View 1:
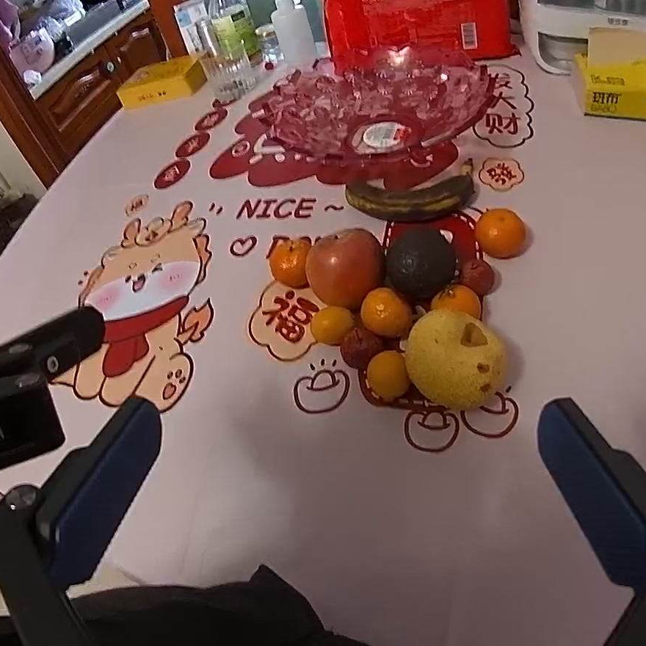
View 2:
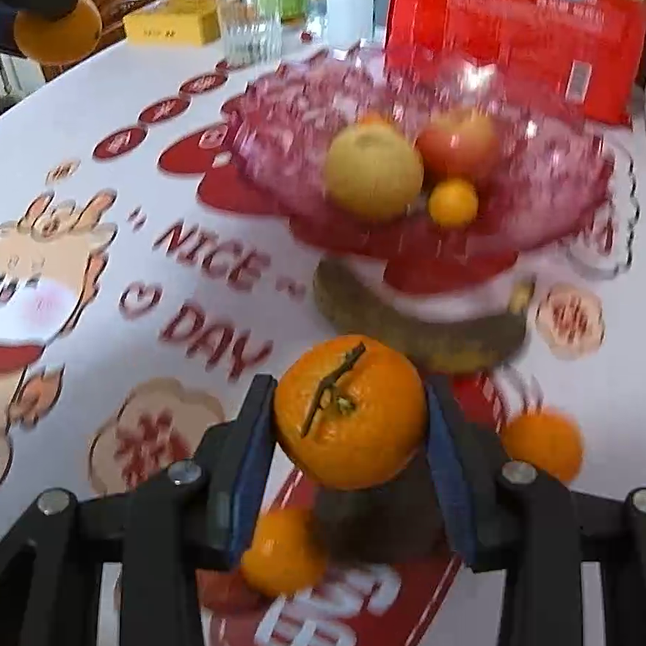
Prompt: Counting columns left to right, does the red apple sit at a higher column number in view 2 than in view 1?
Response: yes

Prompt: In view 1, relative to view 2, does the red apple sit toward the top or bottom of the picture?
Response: bottom

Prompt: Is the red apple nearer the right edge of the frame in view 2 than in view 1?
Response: yes

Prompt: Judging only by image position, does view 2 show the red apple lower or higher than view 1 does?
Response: higher

